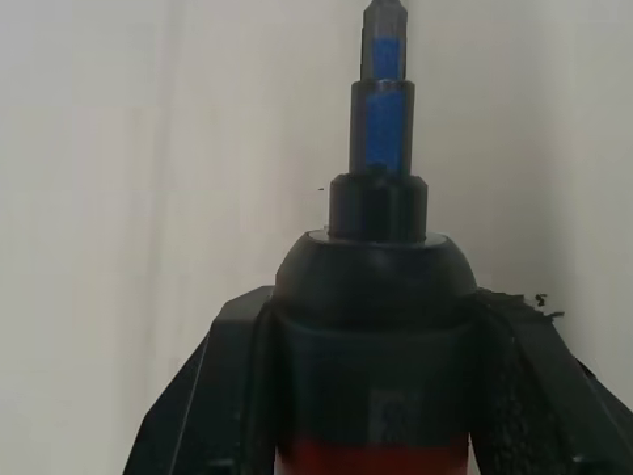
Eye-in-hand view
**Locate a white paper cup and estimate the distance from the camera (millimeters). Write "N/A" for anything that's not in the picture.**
N/A

**Where in the image can you see a blue collar? Write "N/A" for anything that's not in the picture.**
(382, 121)

**Can you estimate how far pixel (261, 104) is from the electric screwdriver seen at (371, 465), in millimeters? Write "N/A" for anything that's not in the picture.**
roughly 109 mm

**distance from camera to pixel (446, 436), in millimeters?**
That's 77 mm.

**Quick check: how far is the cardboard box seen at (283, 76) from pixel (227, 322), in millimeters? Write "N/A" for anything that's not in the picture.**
N/A

